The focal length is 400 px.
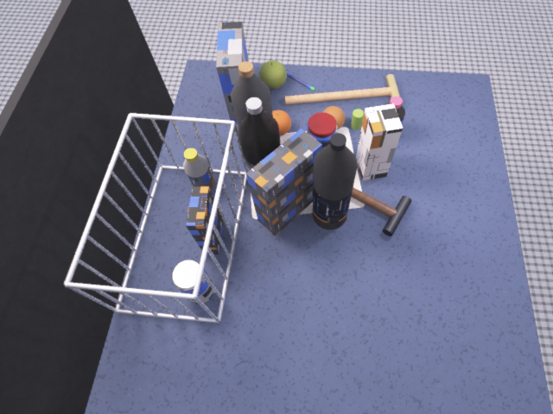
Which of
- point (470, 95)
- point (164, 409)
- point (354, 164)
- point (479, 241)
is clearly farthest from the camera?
point (470, 95)

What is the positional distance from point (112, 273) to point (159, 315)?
12.42 inches

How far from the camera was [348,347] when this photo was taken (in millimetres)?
850

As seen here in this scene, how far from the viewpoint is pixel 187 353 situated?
0.87 metres

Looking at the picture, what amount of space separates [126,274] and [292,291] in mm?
389

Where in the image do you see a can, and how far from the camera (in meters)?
(187, 279), 0.820 meters

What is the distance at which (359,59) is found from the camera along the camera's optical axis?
7.707 feet

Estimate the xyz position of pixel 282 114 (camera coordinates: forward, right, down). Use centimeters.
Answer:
(107.4, 1.6, -25.1)

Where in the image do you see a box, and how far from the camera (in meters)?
(284, 181), 0.810 meters

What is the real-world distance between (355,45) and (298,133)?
182.8 cm

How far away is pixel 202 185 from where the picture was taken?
100.6 centimetres

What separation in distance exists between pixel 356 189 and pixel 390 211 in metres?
0.10

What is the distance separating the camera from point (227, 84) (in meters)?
1.01

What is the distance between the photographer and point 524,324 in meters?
0.84

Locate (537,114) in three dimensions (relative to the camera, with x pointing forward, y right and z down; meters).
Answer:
(2.084, 1.435, -0.511)

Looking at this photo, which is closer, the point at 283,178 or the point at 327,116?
the point at 283,178

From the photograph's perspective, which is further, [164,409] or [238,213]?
[238,213]

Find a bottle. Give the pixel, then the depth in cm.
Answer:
(198, 170), 95.6 cm

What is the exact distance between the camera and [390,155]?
94.7 cm

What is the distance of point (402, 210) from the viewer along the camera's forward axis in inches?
37.79
